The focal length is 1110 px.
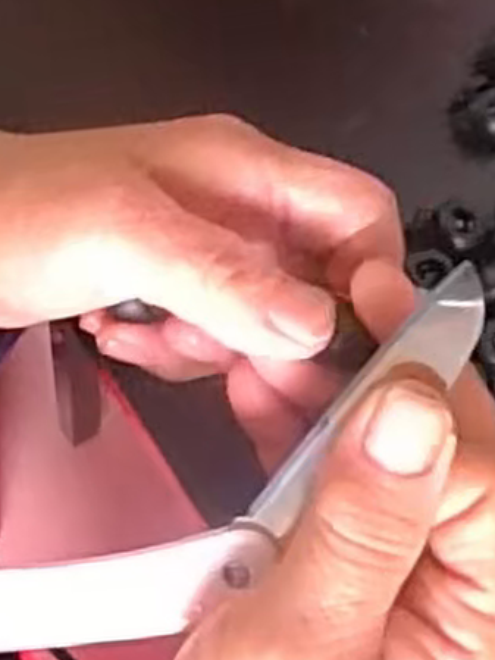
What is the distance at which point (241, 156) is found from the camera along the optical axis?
258 millimetres

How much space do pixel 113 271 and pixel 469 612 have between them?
10.0 centimetres

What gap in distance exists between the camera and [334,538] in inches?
8.61

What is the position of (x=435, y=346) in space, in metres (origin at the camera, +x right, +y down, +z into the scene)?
(0.038, 0.003, 0.234)

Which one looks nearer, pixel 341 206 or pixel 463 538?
pixel 463 538

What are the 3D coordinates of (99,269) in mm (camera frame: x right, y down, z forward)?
(-32, -13, 239)

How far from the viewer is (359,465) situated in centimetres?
22.3

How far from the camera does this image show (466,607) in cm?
22.8

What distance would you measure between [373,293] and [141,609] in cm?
8.8

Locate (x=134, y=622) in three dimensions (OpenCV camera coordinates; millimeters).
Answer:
(-26, 66, 251)

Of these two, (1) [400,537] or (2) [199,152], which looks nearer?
(1) [400,537]

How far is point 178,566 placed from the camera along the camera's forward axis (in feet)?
0.812

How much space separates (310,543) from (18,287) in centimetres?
8.5

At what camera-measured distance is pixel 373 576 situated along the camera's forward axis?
219 millimetres

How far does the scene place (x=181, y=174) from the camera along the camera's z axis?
0.253m

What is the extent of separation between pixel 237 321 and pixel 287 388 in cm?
2.8

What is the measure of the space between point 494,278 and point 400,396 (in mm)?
135

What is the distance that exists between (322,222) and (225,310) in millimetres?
39

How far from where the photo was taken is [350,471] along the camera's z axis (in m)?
0.222

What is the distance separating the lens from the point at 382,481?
0.222 meters
